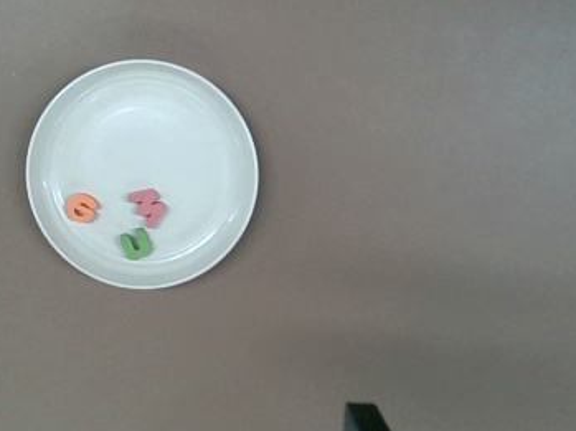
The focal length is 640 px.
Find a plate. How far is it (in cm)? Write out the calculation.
Location: (136, 124)
Edges: (60, 93), (224, 256)
Size in pixels = √((224 − 60)² + (256 − 93)²) = 231 px
Real size ≈ 19.9 cm
Depth = focal length × real size / size in pixels = 640 × 19.9 / 231 = 55.1 cm
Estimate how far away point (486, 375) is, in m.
0.60
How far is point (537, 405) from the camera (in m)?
0.60
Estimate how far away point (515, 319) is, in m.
0.59
